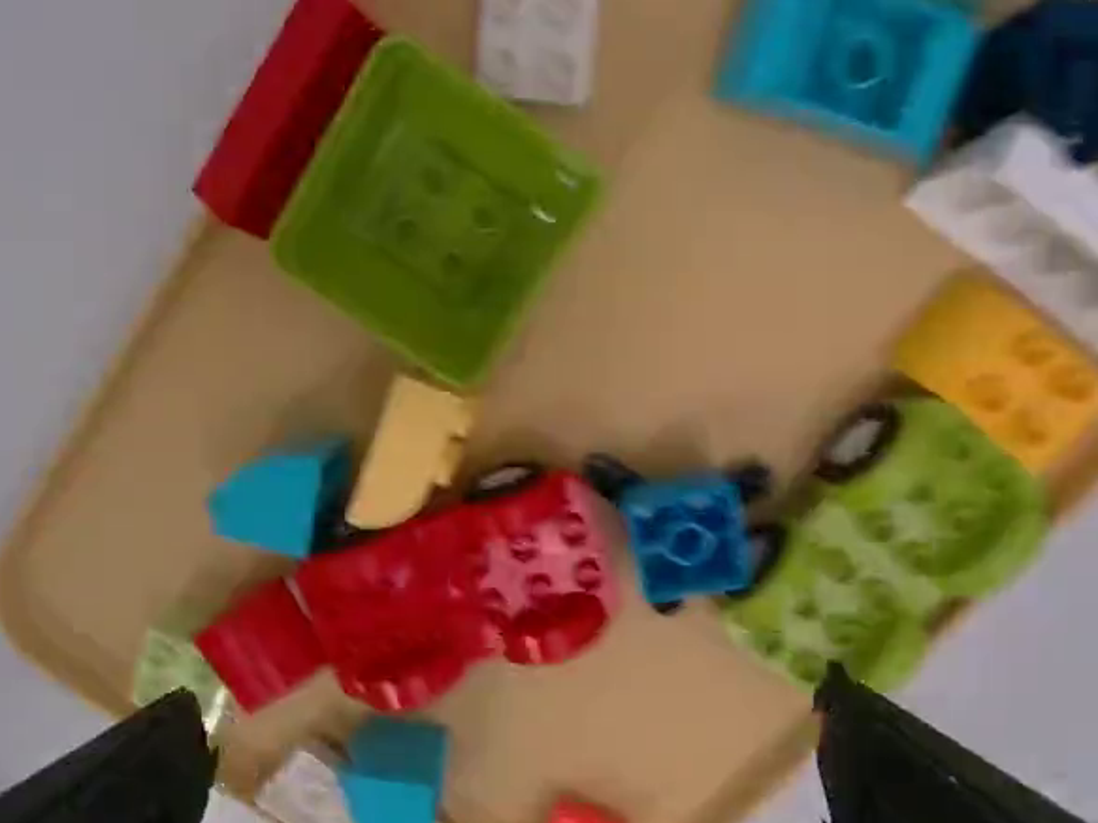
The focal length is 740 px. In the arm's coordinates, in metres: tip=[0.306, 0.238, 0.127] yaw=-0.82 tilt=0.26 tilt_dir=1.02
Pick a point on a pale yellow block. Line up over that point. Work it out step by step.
Pale yellow block: pixel (402, 454)
Going straight down, the gripper lands at: (544, 484)
Error right in the picture ≈ -0.041 m
Error up in the picture ≈ 0.011 m
Picture right, in the arm's axes = (cos(yaw), sin(yaw)) = (cos(-0.82), sin(-0.82)) = (0.682, -0.731)
Picture up, in the arm's axes = (-sin(yaw), cos(yaw)) = (0.731, 0.682)
Move = error right · picture right + error up · picture up = -0.041 · (0.682, -0.731) + 0.011 · (0.731, 0.682) = (-0.020, 0.037) m
Goal = tip + move = (0.306, 0.238) + (-0.020, 0.037) = (0.286, 0.275) m
Distance to move = √((-0.020)² + 0.037²) = 0.042 m
Lined up before the move (within 0.02 m)? 0.042 ≥ 0.02, so no
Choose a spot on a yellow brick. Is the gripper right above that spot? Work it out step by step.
Yellow brick: pixel (1002, 370)
Going straight down, the gripper lands at: (544, 484)
Error right in the picture ≈ 0.131 m
Error up in the picture ≈ 0.035 m
Picture right, in the arm's axes = (cos(yaw), sin(yaw)) = (cos(-0.82), sin(-0.82)) = (0.682, -0.731)
Picture up, in the arm's axes = (-sin(yaw), cos(yaw)) = (0.731, 0.682)
Move = error right · picture right + error up · picture up = 0.131 · (0.682, -0.731) + 0.035 · (0.731, 0.682) = (0.115, -0.072) m
Goal = tip + move = (0.306, 0.238) + (0.115, -0.072) = (0.421, 0.166) m
Distance to move = √(0.115² + (-0.072)²) = 0.136 m
Lined up (within 0.02 m)? 0.136 ≥ 0.02, so no
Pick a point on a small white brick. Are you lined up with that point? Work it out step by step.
Small white brick: pixel (539, 46)
Going straight down, the gripper lands at: (544, 484)
Error right in the picture ≈ -0.002 m
Error up in the picture ≈ 0.125 m
Picture right, in the arm's axes = (cos(yaw), sin(yaw)) = (cos(-0.82), sin(-0.82)) = (0.682, -0.731)
Picture up, in the arm's axes = (-sin(yaw), cos(yaw)) = (0.731, 0.682)
Move = error right · picture right + error up · picture up = -0.002 · (0.682, -0.731) + 0.125 · (0.731, 0.682) = (0.090, 0.087) m
Goal = tip + move = (0.306, 0.238) + (0.090, 0.087) = (0.396, 0.325) m
Distance to move = √(0.090² + 0.087²) = 0.125 m
Lined up (within 0.02 m)? 0.125 ≥ 0.02, so no
